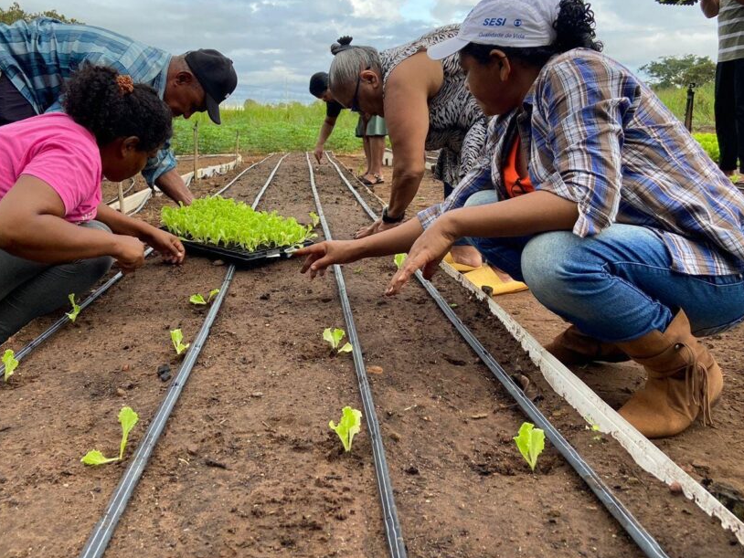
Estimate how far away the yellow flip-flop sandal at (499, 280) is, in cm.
328.9
